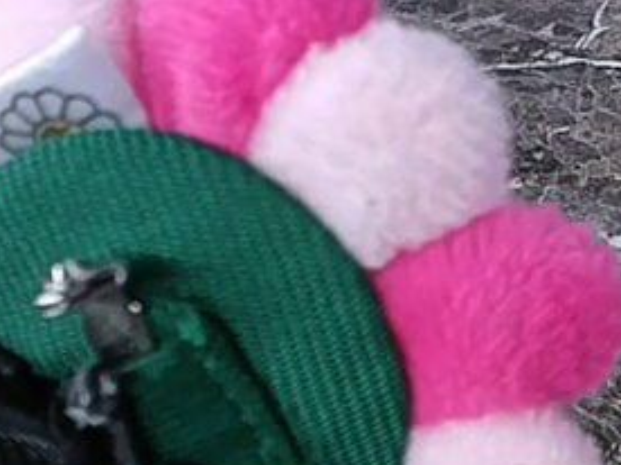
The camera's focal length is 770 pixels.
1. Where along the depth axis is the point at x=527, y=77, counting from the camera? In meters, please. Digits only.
0.524
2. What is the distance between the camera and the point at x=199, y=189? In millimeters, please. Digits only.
49
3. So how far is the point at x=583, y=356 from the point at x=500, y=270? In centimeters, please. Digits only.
0.8
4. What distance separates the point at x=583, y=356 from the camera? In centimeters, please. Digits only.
4.8
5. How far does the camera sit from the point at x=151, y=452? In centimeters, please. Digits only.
5.4
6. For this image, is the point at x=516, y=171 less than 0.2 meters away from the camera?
No
